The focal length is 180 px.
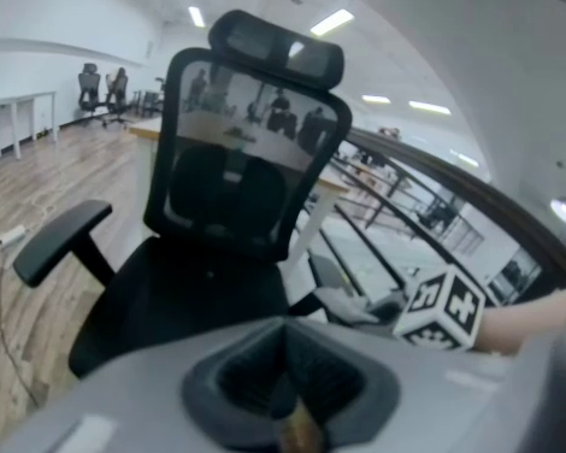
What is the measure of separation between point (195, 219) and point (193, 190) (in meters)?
0.088

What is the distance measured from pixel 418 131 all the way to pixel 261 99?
5.928 m

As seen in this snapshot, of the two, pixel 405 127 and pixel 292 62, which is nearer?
pixel 292 62

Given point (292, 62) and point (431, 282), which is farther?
point (292, 62)

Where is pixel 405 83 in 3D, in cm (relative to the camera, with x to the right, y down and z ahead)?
(311.5, -365.4, 341.7)

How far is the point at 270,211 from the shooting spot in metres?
0.524

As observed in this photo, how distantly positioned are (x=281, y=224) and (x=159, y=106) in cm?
610.6

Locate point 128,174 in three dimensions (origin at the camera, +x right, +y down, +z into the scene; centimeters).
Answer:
(-157.6, -54.4, 148.1)

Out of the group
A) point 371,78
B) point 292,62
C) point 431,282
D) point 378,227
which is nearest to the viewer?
point 431,282

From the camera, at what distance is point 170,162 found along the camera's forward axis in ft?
1.381

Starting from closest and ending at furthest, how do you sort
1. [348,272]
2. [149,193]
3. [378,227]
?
[149,193], [348,272], [378,227]

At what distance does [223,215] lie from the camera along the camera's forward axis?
1.667 ft

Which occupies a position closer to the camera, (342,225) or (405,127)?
(342,225)

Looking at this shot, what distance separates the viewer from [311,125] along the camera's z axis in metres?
0.457

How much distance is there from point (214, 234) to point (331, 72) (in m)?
0.561

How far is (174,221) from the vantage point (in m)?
0.491

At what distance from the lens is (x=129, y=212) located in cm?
110.9

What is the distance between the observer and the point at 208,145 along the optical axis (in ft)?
1.414

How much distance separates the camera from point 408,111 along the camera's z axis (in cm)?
411.3

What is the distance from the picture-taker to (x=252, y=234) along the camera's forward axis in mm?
550

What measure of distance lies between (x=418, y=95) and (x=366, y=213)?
4.095m

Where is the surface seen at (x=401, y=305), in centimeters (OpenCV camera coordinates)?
(18.3, 12.1, 23.8)

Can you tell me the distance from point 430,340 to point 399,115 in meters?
6.354
